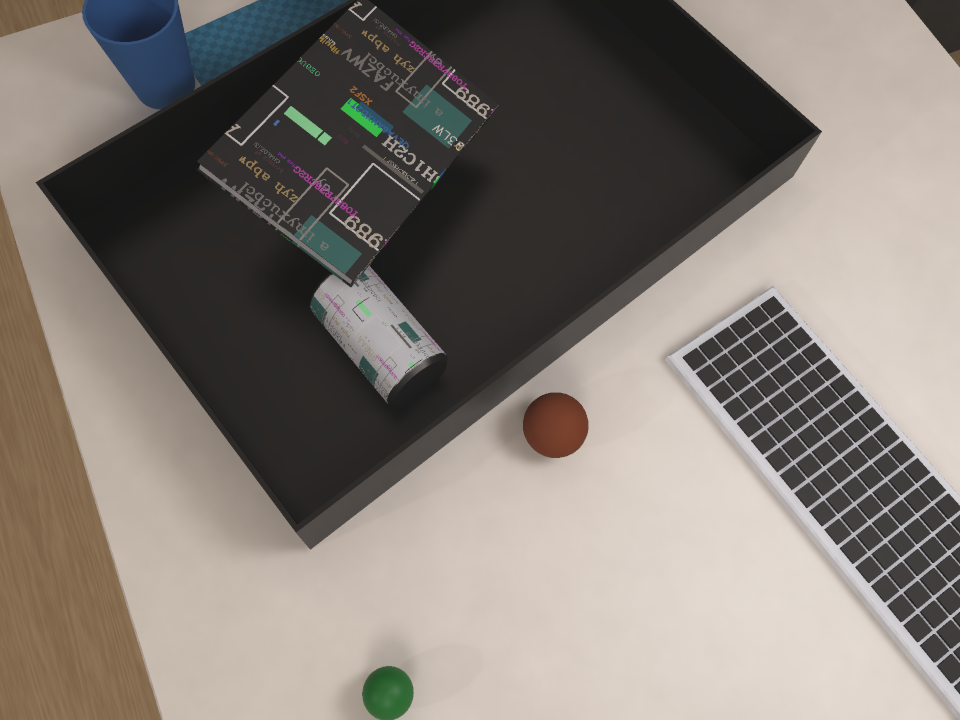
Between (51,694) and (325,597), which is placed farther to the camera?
(51,694)

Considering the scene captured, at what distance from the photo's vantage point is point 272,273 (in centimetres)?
83.0

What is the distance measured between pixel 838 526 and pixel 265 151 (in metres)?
0.583

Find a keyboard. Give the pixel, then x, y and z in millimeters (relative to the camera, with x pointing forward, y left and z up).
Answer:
(839, 474), at (760, -312, -99)

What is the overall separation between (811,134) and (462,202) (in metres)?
0.337

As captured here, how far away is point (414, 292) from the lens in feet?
2.716

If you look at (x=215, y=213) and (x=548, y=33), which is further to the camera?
(x=548, y=33)

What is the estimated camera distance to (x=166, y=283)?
0.823 m

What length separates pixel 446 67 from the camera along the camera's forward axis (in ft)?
2.718

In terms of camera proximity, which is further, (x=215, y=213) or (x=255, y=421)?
(x=215, y=213)

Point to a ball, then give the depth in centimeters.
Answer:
(387, 693), 66.0 centimeters

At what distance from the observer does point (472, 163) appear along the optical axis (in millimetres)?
884

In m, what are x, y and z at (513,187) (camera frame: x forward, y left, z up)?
(0.875, -0.034, 0.173)

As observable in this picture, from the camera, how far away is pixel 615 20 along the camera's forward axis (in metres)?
0.960

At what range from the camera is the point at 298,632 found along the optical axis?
71.2cm

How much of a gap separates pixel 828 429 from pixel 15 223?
785mm

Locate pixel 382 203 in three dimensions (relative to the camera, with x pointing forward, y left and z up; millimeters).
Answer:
(768, 86, 137)

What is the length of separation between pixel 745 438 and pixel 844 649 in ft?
0.620

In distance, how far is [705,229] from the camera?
0.812 m
